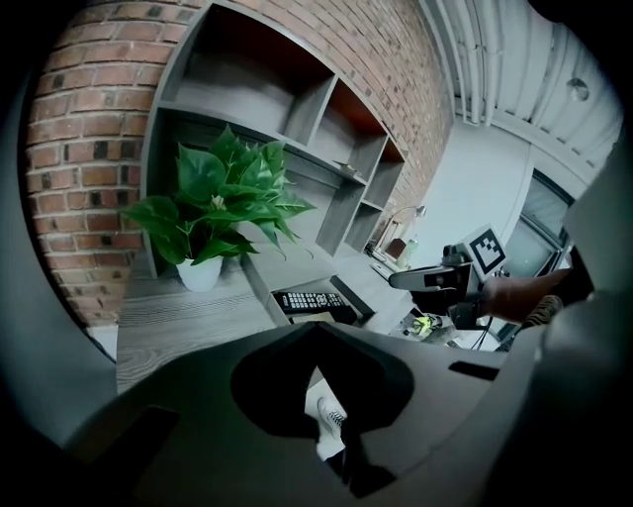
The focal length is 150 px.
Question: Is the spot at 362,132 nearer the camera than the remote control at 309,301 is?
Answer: no

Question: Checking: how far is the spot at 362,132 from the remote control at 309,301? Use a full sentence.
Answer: Measured point to point, the spot at 362,132 and the remote control at 309,301 are 65.7 cm apart.

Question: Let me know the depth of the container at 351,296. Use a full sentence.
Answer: The container at 351,296 appears at a camera distance of 42.3 cm.

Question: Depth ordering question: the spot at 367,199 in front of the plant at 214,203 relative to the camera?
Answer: no

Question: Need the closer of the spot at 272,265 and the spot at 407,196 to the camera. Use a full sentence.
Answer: Checking the spot at 272,265 against the spot at 407,196, the one with less depth is the spot at 272,265.

